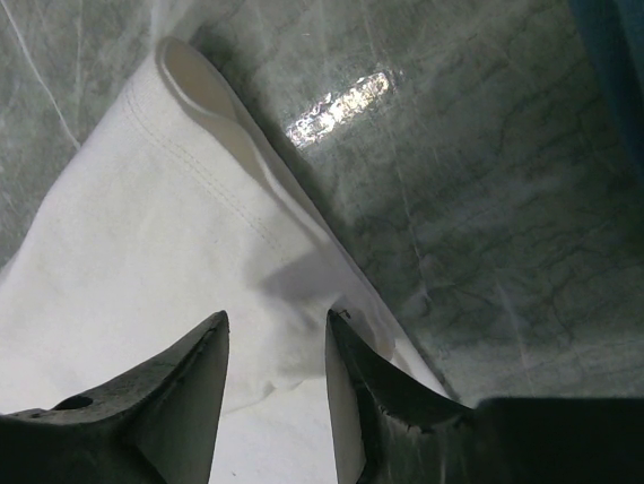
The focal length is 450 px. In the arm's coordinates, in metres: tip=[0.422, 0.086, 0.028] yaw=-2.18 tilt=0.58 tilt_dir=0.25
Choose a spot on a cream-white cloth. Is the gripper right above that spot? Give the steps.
Cream-white cloth: at (175, 221)
Spot straight below the gripper: (286, 312)
Gap right in the picture ≈ -0.041 m
Gap up in the picture ≈ 0.029 m
Picture right, in the arm's axes = (cos(yaw), sin(yaw)) = (cos(-2.18), sin(-2.18)) = (-0.572, -0.820)
Picture up, in the arm's axes = (-sin(yaw), cos(yaw)) = (0.820, -0.572)
Move = gap right × picture right + gap up × picture up = -0.041 × (-0.572, -0.820) + 0.029 × (0.820, -0.572) = (0.047, 0.017) m
Goal = tip + move = (0.422, 0.086) + (0.047, 0.017) = (0.469, 0.103) m
Distance to move = √(0.047² + 0.017²) = 0.050 m
Lined up (within 0.02 m)? 0.050 ≥ 0.02, so no
